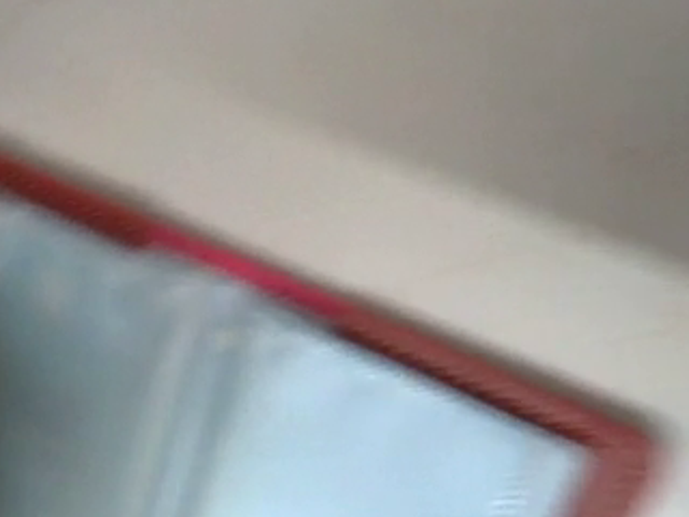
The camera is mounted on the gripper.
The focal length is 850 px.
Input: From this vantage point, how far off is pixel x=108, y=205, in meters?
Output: 0.173 meters
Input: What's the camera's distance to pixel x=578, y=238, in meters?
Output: 0.144 meters
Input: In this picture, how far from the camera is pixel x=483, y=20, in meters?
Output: 0.143 meters
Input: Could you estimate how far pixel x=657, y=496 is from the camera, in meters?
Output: 0.148 meters
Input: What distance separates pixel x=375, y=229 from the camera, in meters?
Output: 0.155 meters
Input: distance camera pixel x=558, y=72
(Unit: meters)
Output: 0.140 meters
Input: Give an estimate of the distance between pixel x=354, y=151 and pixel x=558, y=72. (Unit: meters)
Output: 0.036 meters
